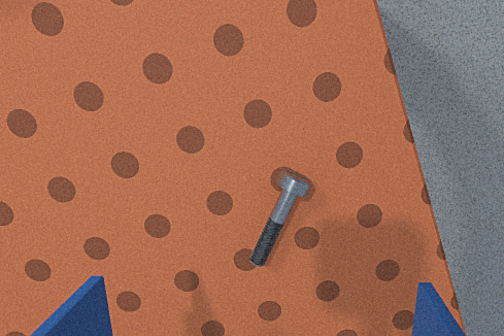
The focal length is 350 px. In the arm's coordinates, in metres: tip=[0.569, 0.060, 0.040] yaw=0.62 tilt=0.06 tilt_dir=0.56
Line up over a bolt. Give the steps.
Bolt: at (280, 211)
Spot straight below the gripper: (265, 224)
Offset right in the picture ~ 0.008 m
Offset up in the picture ~ 0.011 m
Picture right, in the arm's axes = (cos(yaw), sin(yaw)) = (cos(0.62), sin(0.62)) = (0.814, 0.581)
Picture up, in the arm's axes = (-sin(yaw), cos(yaw)) = (-0.581, 0.814)
Move = offset right * picture right + offset up * picture up = 0.008 * (0.814, 0.581) + 0.011 * (-0.581, 0.814) = (0.000, 0.014) m
New position = tip + move = (0.569, 0.060) + (0.000, 0.014) = (0.569, 0.074) m
Length of the move = sqrt(0.000**2 + 0.014**2) = 0.014 m
Already lined up (within 0.02 m)? 0.014 < 0.02, so yes
